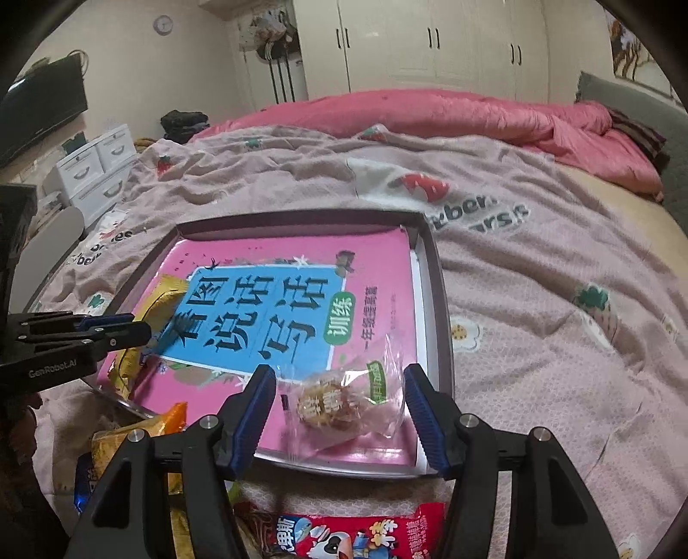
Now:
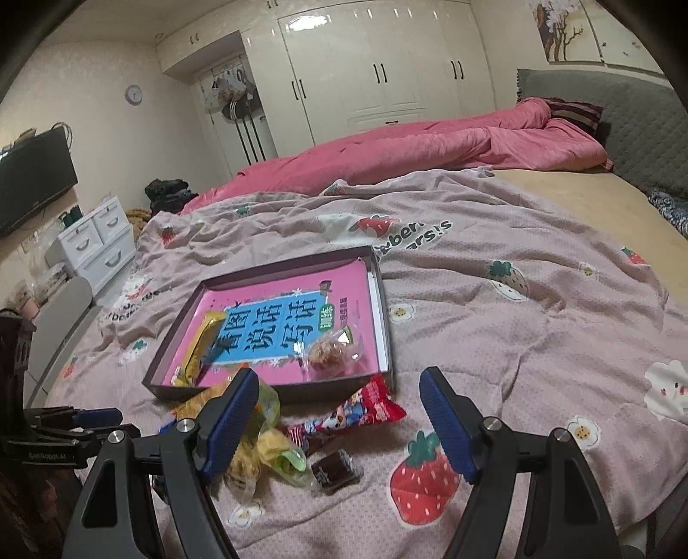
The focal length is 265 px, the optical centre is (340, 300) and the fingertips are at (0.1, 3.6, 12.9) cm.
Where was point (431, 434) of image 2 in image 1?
out of view
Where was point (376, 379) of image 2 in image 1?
[425, 507]
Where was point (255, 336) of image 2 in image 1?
[224, 324]
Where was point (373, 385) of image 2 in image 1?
[421, 522]
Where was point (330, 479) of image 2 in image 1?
out of view
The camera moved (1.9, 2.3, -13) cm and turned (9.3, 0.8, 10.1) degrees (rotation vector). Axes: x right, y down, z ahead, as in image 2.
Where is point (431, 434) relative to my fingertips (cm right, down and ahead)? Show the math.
In image 1: out of view, so can't triangulate
Depth ~ 15.8 cm
Right of the camera ~ 6.2 cm
Down from the camera ~ 9.2 cm
Offset = (right, down, depth) - fingertips = (6.2, 9.2, 15.8) - (0.1, 3.6, 12.9) = (6.1, 5.6, 2.9) cm
Between the fingers? no
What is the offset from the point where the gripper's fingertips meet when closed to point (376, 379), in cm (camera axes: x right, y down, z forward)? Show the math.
In image 1: (425, 507)
Lens distortion: too large to triangulate
Depth ~ 18.7 cm
Right of the camera ~ 2.6 cm
Down from the camera ~ 5.8 cm
Offset = (right, down, depth) - fingertips = (2.6, 5.8, 18.7) - (0.1, 3.6, 12.9) = (2.5, 2.2, 5.8) cm
Between the fingers? no
